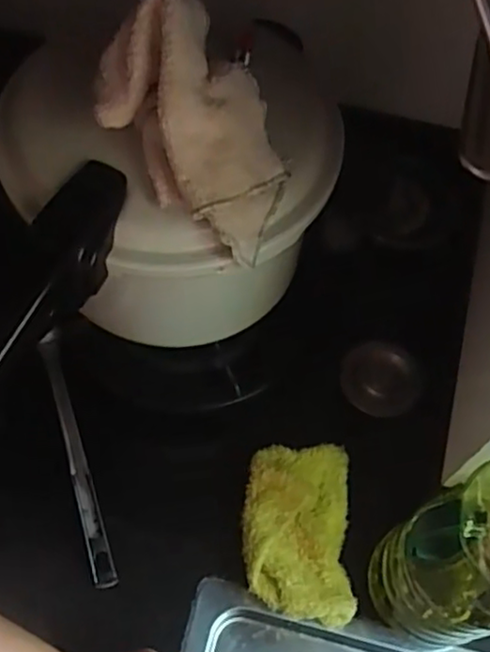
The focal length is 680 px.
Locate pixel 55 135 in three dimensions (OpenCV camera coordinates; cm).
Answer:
(-13.7, -13.3, 49.6)

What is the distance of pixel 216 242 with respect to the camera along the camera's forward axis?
48.9 centimetres

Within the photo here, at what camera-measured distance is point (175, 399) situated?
708 millimetres

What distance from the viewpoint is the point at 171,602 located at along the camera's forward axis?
620 millimetres

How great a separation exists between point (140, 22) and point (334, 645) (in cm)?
52.4

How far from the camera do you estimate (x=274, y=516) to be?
0.602 meters

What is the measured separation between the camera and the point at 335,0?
76.8cm

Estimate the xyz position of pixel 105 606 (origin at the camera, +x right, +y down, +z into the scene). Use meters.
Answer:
(-0.134, 0.269, 0.612)

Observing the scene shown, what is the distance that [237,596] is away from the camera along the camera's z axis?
1.944 ft

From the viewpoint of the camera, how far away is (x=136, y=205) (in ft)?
1.585

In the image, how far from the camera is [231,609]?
0.586m

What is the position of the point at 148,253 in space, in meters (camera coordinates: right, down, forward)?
(-0.069, -0.048, 0.482)

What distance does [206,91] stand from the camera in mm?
463
